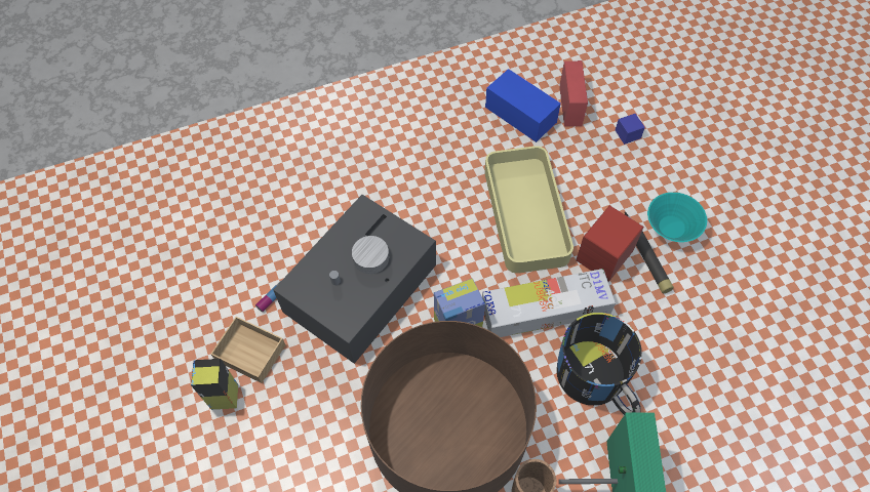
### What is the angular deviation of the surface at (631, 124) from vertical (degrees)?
roughly 89°

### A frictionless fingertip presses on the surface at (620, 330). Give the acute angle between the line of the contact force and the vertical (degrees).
roughly 89°

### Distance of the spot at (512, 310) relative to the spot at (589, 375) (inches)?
roughly 5.2 inches

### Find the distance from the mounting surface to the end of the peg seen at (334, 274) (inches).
roughly 0.7 inches

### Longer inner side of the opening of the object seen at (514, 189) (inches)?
roughly 7.3 inches

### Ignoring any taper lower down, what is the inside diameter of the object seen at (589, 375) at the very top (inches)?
roughly 3.7 inches

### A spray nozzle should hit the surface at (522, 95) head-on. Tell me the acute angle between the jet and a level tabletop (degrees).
roughly 90°

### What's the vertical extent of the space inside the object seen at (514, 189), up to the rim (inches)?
roughly 1.1 inches

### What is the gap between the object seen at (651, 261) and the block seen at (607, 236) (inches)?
roughly 0.2 inches

